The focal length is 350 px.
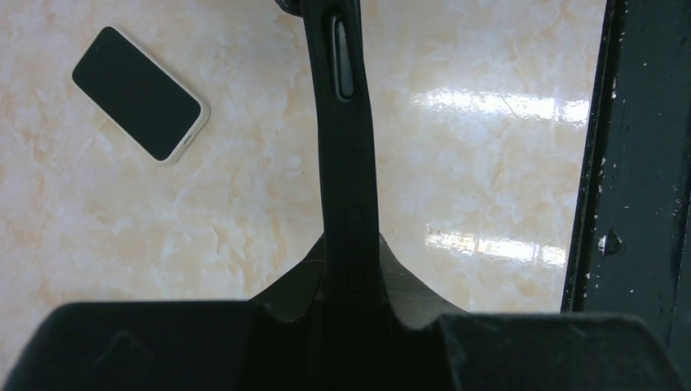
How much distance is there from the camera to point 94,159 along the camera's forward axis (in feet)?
1.19

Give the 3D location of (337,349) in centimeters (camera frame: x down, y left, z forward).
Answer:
(3.3, 0.3, 7.6)

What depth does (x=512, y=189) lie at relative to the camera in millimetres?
296

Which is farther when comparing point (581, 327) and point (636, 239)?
point (636, 239)

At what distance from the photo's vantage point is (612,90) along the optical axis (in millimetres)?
286

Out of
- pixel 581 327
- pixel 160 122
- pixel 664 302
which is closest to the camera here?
pixel 581 327

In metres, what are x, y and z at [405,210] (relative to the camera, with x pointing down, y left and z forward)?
(0.013, -0.048, 0.309)

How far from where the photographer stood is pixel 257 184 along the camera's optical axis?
1.088ft

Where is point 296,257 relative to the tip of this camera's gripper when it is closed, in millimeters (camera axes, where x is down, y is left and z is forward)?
(37, 50, 174)

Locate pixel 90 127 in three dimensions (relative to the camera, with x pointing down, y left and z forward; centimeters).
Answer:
(-7.1, 27.2, 36.4)

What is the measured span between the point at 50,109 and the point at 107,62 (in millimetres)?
91

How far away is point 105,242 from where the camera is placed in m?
0.35

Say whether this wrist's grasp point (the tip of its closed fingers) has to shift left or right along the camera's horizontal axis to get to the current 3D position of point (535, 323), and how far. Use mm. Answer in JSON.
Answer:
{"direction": "right", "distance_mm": 17}

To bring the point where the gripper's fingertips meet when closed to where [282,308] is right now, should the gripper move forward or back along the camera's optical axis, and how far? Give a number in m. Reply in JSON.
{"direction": "back", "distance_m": 0.078}

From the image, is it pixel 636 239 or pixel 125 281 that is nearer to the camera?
pixel 636 239

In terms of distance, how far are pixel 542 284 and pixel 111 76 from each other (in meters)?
0.45

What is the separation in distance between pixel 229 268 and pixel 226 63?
0.20 m

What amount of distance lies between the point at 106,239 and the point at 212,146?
0.485ft

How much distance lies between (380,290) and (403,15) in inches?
11.80

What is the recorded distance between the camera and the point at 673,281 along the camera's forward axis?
26.9cm

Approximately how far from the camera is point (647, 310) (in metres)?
0.27

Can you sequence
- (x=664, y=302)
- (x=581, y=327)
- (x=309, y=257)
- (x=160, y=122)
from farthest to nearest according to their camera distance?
(x=160, y=122) > (x=664, y=302) > (x=309, y=257) > (x=581, y=327)

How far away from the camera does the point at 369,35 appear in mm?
321

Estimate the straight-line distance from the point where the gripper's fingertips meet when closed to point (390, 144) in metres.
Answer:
0.18

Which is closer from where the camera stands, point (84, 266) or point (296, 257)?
point (296, 257)

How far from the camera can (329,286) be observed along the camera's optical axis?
76 mm

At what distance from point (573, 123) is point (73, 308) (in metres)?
0.34
